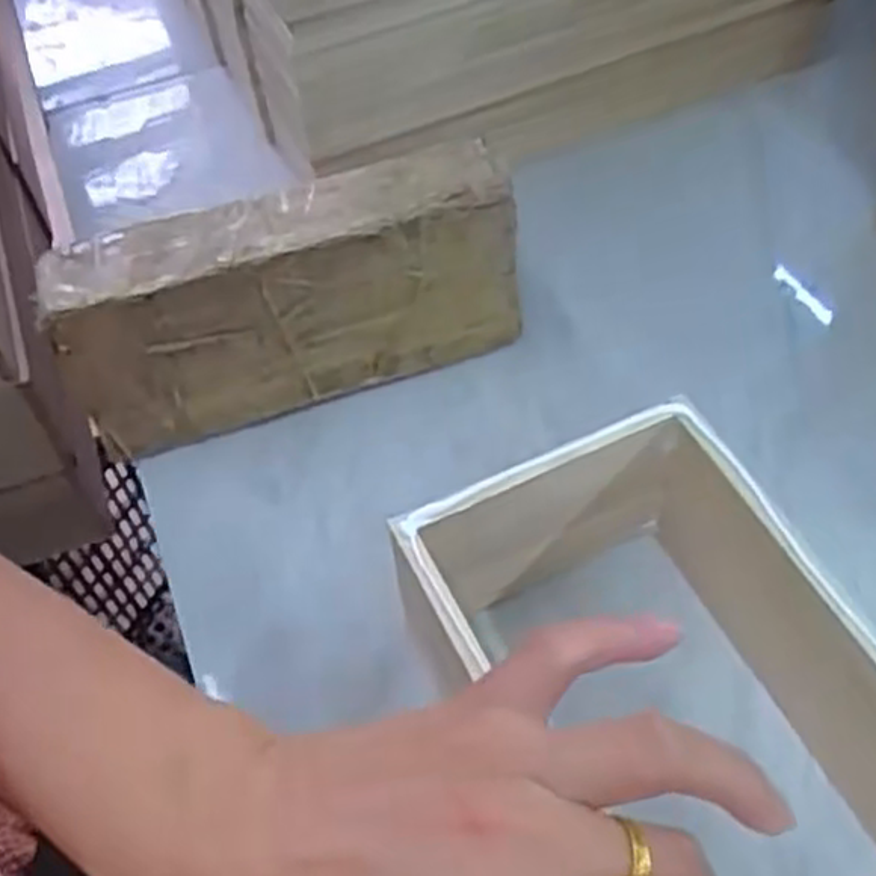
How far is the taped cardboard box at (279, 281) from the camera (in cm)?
47.4
